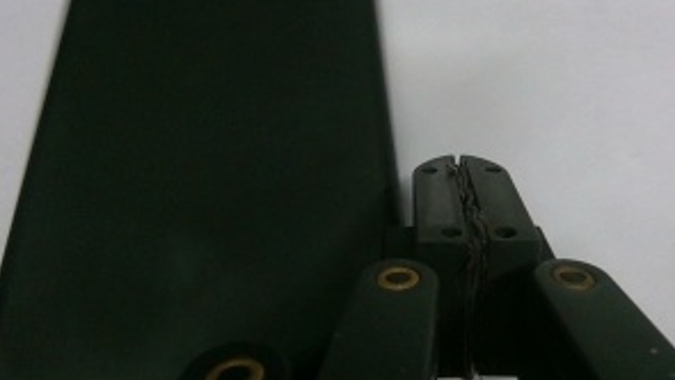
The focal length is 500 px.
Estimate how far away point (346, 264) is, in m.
0.092
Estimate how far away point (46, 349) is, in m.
0.092
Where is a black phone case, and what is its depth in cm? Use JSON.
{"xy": [204, 211], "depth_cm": 9.5}
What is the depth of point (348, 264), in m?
0.092
